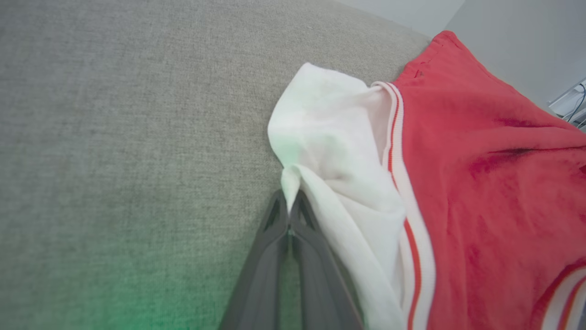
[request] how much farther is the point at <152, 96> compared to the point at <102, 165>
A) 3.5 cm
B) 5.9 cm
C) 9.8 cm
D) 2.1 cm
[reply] D
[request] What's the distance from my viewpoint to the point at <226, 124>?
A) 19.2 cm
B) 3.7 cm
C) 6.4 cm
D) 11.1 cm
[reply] D
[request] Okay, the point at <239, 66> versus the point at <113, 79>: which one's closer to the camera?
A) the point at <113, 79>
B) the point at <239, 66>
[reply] A
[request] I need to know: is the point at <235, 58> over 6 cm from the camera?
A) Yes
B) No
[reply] A
